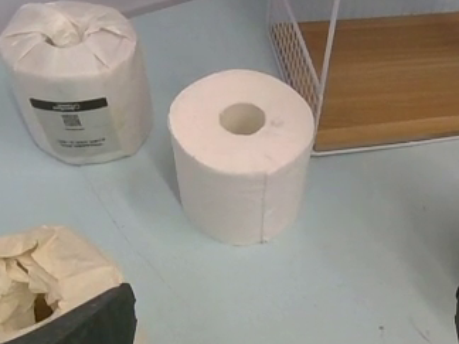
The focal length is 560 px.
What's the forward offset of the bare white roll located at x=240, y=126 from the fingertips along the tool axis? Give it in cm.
About 27.0 cm

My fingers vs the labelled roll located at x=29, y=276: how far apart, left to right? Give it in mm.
Left by 157 mm

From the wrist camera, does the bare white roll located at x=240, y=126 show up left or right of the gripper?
Left

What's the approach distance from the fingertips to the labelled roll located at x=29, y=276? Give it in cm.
About 10.5 cm

